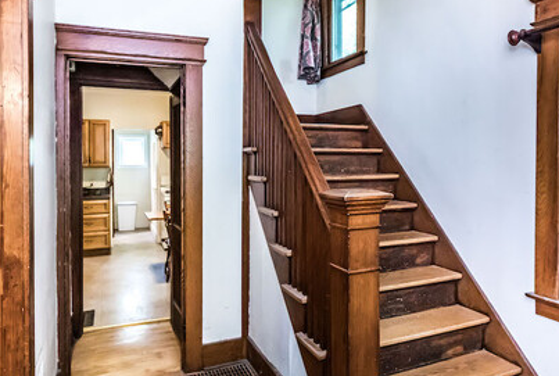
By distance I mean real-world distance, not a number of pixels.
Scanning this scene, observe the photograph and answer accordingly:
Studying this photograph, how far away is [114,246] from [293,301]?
5738mm

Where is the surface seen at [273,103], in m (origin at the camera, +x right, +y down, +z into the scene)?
(-0.03, -0.49, 2.35)

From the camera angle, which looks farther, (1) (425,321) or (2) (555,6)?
(1) (425,321)

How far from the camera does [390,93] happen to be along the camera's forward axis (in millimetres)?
2880

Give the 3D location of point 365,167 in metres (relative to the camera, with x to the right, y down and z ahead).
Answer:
(0.61, -0.15, 2.91)

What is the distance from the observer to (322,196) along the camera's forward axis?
5.56 ft

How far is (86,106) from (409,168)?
6281 millimetres

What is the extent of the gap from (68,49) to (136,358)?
217 cm

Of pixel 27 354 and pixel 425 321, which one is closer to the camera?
pixel 27 354

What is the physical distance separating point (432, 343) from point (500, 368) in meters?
0.32

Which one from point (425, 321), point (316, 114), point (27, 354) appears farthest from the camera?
point (316, 114)

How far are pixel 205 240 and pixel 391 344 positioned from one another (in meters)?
1.47

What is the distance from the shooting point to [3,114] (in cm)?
146

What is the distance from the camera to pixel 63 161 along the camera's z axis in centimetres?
250

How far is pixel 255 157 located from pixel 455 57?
4.50 feet

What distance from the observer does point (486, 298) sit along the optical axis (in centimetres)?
221

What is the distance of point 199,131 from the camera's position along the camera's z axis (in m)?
2.80

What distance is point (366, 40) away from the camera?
313cm

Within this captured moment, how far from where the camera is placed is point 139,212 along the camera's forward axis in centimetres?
832

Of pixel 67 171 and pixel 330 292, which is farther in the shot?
pixel 67 171

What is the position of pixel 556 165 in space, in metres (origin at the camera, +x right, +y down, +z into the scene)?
(1.21, -0.10, 1.79)

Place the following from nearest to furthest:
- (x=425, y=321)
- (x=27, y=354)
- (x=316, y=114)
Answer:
(x=27, y=354) → (x=425, y=321) → (x=316, y=114)

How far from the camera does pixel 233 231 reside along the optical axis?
9.81ft
